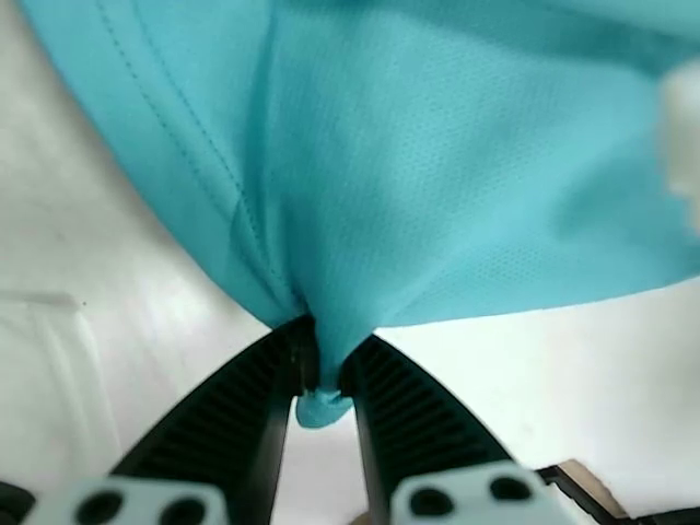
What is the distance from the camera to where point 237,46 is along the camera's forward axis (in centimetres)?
11.3

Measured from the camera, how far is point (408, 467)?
0.082 m

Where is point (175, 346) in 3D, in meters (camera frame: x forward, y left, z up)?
(0.157, 0.051, -0.028)

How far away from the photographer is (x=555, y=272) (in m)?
0.147

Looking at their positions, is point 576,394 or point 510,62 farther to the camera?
point 576,394

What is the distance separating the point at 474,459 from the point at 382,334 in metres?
0.077

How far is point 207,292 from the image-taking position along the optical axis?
0.484 feet

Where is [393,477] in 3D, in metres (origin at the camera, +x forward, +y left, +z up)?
(0.081, -0.009, -0.036)

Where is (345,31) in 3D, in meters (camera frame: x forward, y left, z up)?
(0.112, -0.002, 0.050)

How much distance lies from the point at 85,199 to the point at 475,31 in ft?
0.349

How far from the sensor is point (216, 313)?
151mm

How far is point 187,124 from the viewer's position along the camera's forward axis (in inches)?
4.67

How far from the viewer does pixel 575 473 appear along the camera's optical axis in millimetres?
204

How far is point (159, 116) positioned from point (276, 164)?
0.096ft

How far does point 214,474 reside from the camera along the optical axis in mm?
80

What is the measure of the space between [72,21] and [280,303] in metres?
0.082

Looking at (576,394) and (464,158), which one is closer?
(464,158)

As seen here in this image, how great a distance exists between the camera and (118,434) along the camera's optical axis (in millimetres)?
177

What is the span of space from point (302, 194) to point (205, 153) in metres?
0.026

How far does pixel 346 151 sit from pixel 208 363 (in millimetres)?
86
